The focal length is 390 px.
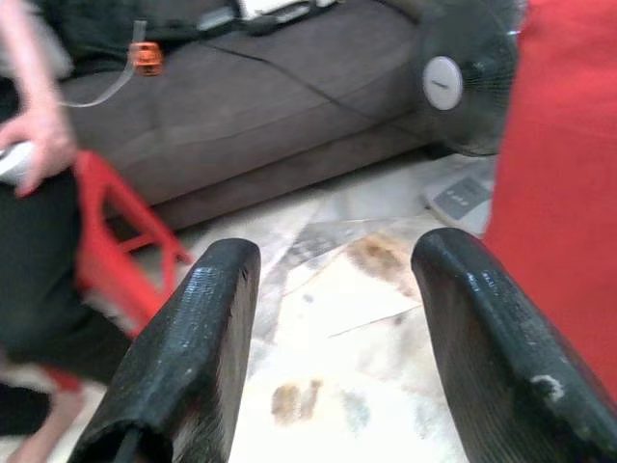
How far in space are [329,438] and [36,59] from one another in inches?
32.11

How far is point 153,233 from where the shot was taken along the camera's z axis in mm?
997

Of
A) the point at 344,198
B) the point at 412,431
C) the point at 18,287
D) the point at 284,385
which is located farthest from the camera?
the point at 344,198

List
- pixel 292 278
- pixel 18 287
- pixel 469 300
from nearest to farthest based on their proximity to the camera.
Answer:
pixel 469 300 < pixel 18 287 < pixel 292 278

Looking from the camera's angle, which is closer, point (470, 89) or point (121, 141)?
point (470, 89)

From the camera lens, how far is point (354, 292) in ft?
3.065

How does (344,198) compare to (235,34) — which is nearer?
(235,34)

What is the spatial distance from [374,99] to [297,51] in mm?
211

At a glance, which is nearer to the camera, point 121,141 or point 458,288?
point 458,288

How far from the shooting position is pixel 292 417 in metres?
0.775

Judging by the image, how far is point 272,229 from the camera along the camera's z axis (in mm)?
1127

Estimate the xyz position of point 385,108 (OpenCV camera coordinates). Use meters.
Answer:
(0.184, -0.298, 0.959)

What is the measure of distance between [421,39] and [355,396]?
28.66 inches

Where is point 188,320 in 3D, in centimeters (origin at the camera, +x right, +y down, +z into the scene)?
(-1.9, 1.4, 6.2)

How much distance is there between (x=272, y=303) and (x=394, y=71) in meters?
0.618

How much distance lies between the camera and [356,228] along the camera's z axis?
106.9cm

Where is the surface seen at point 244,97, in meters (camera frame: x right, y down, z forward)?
(-0.149, -0.301, 0.890)

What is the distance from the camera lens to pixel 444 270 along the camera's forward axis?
0.082m

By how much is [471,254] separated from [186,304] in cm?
5.7

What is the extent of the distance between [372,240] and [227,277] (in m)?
0.969

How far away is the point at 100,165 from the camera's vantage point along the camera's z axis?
83.5cm

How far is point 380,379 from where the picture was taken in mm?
787

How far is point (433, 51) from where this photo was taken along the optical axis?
75.6cm
